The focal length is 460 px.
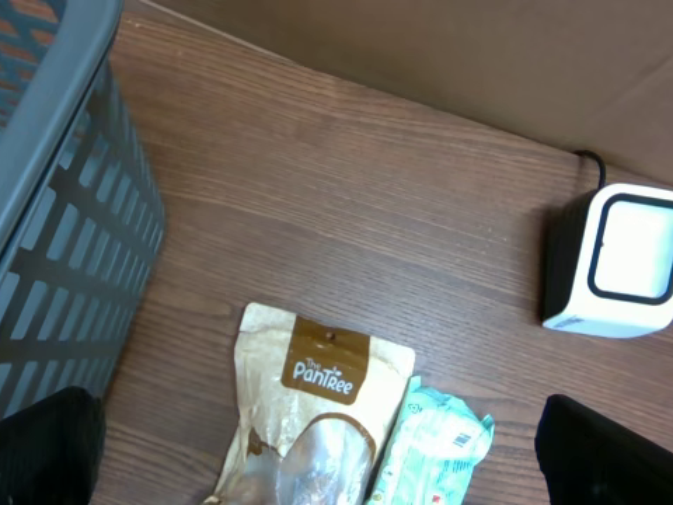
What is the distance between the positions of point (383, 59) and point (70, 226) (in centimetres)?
33.4

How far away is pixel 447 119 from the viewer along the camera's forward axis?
469 millimetres

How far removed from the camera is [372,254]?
1.405 feet

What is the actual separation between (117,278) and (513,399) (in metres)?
0.345

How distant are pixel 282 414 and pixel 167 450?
10.9cm

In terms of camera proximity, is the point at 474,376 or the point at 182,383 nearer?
the point at 182,383

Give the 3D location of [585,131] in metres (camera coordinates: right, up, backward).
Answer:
(0.237, 0.116, -0.442)

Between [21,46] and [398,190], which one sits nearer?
[21,46]

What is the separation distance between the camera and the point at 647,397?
1.396 ft

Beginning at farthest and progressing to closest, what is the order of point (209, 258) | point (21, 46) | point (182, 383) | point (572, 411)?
point (209, 258) > point (182, 383) > point (21, 46) > point (572, 411)

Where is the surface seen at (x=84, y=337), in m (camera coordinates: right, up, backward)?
(-0.150, -0.051, -0.264)

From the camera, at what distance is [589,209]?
1.211 ft

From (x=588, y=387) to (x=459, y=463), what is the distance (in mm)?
145

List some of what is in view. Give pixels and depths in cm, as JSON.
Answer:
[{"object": "scanner", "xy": [619, 263], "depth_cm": 37.1}, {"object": "bag", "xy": [314, 407], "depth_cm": 36.1}]

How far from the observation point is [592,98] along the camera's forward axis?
0.402 meters

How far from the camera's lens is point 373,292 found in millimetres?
421

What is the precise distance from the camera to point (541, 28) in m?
0.351

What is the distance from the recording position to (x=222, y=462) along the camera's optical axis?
375 mm
